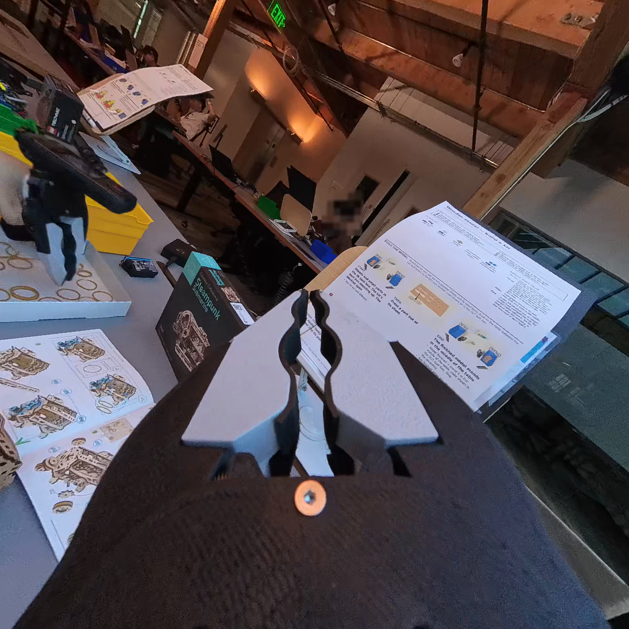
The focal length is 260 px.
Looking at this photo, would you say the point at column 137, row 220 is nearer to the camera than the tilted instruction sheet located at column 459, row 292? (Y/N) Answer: N.
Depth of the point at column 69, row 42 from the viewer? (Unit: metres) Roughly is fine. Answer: 3.79 m.
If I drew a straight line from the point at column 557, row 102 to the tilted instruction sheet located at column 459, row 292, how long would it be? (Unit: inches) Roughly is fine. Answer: 115 in.
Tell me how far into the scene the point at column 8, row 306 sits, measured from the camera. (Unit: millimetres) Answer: 328 mm.
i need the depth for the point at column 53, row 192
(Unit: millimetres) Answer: 336 mm.
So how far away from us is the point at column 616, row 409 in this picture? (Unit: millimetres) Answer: 3245 mm.
